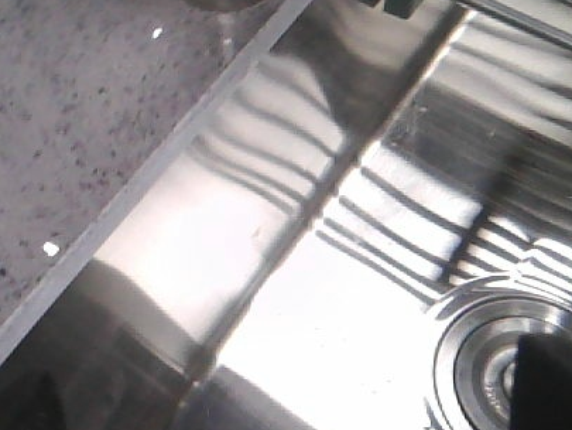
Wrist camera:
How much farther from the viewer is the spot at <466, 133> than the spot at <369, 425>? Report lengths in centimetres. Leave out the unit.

7.0

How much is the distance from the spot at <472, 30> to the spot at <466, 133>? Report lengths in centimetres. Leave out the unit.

7.2

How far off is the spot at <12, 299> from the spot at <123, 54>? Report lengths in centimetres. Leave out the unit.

10.8

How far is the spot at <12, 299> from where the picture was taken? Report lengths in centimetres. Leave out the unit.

22.1

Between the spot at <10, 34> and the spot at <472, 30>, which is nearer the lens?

spot at <10, 34>

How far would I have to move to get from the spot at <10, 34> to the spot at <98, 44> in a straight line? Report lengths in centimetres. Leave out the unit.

3.6

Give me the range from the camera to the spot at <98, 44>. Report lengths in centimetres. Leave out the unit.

27.5

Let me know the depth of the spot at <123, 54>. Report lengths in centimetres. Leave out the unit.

27.4

